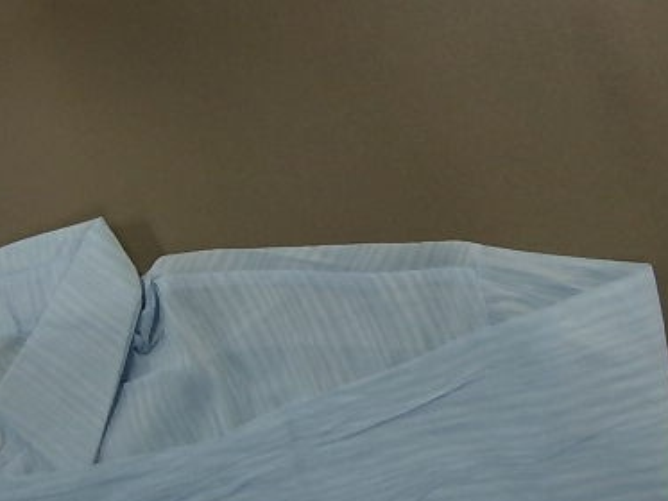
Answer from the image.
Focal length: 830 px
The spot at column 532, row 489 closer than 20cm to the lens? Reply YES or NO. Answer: NO.
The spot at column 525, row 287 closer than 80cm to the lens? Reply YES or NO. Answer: YES.
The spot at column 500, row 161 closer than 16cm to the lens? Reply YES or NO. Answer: NO.
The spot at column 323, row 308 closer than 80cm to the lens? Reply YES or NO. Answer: YES.
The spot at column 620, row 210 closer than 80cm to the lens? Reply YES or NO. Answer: YES.
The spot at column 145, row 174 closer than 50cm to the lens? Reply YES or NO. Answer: YES.
